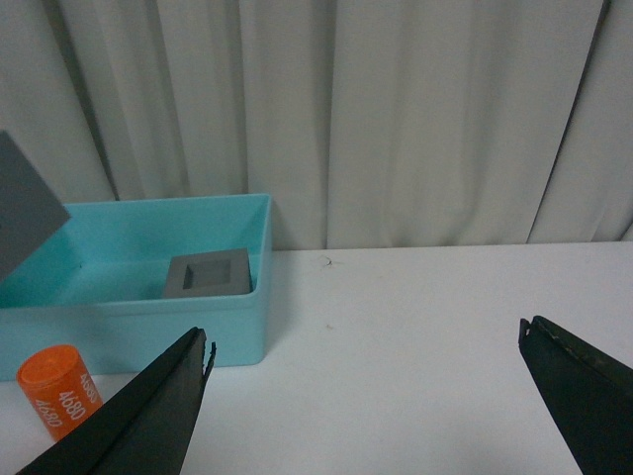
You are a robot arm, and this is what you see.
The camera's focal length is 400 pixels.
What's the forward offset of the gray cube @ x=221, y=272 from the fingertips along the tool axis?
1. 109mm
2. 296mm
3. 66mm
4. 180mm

2.

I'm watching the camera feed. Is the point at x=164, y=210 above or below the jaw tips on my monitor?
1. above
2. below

1.

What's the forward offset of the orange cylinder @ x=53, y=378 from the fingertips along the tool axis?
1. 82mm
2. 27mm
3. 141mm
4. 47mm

3.

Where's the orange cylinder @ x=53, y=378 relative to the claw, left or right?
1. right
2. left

2.

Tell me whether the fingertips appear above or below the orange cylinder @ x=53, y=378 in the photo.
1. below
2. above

2.

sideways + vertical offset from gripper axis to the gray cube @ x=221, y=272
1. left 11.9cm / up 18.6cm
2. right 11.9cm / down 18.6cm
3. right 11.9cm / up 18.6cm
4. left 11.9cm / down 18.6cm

4.

